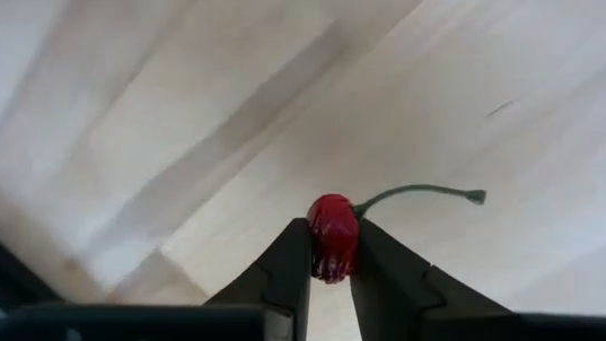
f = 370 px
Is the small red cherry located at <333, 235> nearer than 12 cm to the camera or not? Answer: yes
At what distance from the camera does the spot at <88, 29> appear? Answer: around 9.7 cm
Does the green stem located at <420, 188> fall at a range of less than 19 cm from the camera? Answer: yes
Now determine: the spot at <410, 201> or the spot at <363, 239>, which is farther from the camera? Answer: the spot at <410, 201>
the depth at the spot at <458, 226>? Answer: around 10.9 cm
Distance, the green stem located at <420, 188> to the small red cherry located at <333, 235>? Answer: around 3.3 cm
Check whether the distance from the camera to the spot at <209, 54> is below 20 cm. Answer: yes
